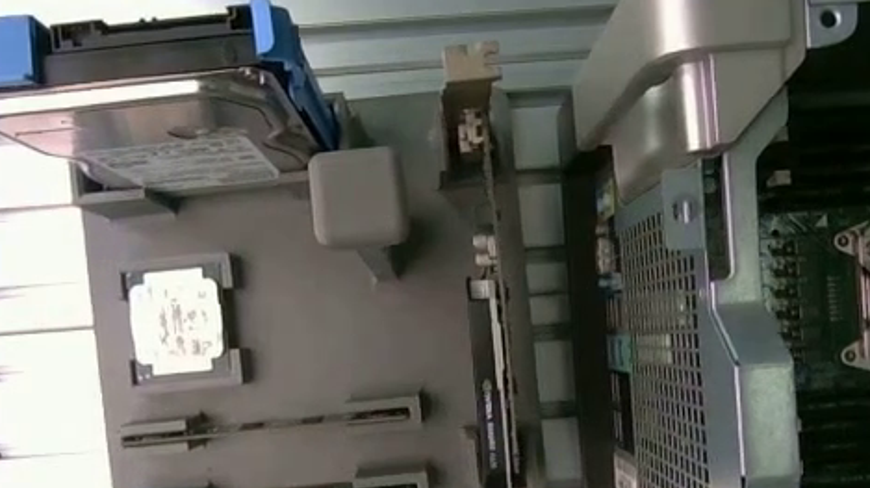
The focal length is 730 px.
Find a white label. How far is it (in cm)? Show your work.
Position in the image: (221, 158)
Edges: (90, 166), (264, 157)
Size in the image = √((264 − 90)² + (166 − 157)²) = 174 px
Physical size ≈ 6.8 cm
Distance = focal length × physical size ÷ size in the image = 730 × 6.8 ÷ 174 = 28.5 cm
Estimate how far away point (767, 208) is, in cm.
35.4
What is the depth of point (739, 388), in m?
0.205
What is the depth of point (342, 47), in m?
0.375
